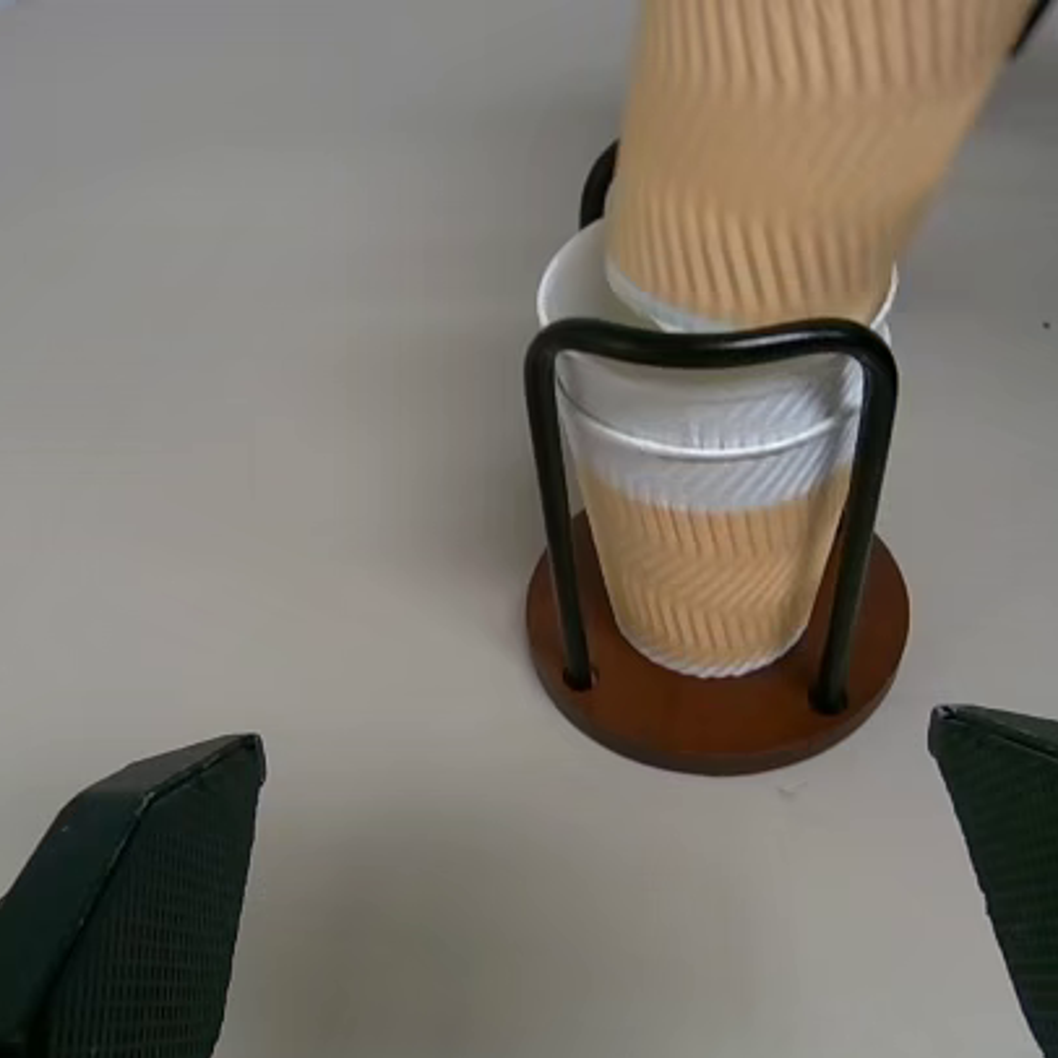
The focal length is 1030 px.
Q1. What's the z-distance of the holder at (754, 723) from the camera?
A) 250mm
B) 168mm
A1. A

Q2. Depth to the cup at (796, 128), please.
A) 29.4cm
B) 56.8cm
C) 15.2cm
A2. C

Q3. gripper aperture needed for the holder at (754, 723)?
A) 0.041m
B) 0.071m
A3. B

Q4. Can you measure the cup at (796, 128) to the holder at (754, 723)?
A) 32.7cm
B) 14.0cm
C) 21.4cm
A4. B

